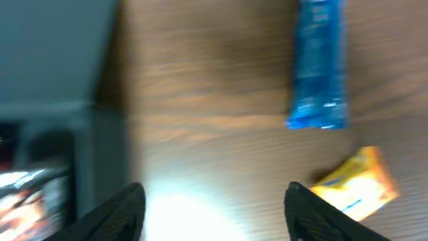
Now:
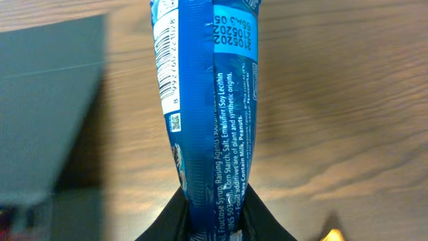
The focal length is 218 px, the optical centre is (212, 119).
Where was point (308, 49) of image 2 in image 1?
out of view
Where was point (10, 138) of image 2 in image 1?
out of view
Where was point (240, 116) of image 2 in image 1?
moved
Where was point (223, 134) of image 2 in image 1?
moved
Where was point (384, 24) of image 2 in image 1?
out of view
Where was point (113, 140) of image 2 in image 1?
[136, 63]
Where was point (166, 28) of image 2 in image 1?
moved
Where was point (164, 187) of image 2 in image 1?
[198, 113]
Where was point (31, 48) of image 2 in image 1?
out of view
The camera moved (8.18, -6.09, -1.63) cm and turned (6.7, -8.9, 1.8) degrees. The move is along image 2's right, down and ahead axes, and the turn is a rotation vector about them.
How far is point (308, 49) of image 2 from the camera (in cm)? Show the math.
Match in image 1: out of view, so can't triangulate
Estimated depth ≈ 26.4 cm
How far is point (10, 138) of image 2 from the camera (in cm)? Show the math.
Match in image 1: out of view, so can't triangulate
Estimated depth ≈ 31.4 cm
